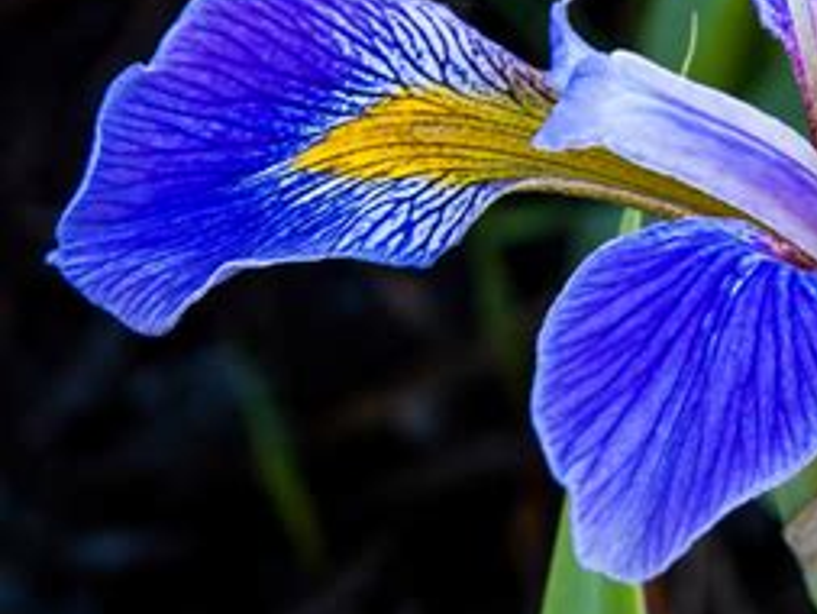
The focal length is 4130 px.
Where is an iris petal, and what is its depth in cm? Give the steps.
Position in the image: (308, 143)
Endpoints: (75, 195), (547, 98)
Apparent size = √((547 − 75)² + (195 − 98)²) = 482 px
Real size ≈ 3.6 cm
Distance = focal length × real size ÷ apparent size = 4130 × 3.6 ÷ 482 = 30.8 cm
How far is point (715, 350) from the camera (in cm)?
28.0
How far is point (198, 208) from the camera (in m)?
0.304
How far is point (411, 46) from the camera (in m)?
0.313
